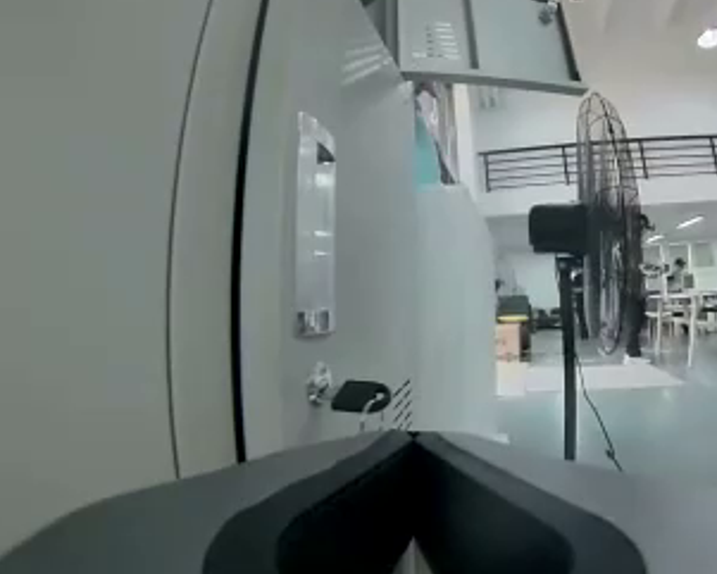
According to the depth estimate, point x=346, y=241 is 0.22 m from the camera.
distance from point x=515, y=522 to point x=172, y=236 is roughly 0.13 m
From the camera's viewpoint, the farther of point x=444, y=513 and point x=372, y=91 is point x=372, y=91.
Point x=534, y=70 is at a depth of 0.38 m.
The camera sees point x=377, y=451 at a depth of 0.10 m.
